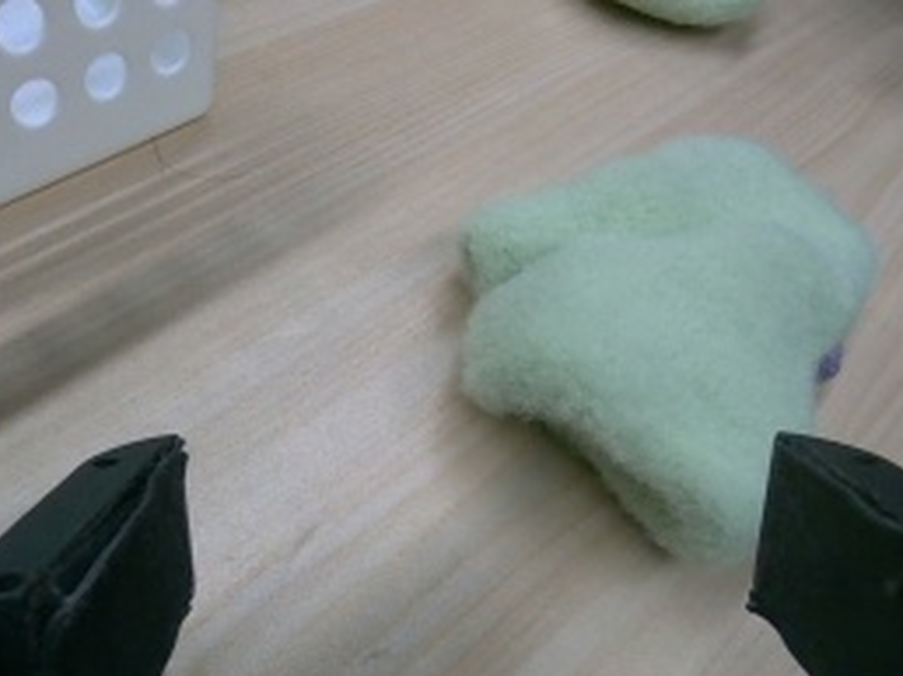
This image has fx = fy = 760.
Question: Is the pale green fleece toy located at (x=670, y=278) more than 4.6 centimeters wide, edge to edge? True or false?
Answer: True

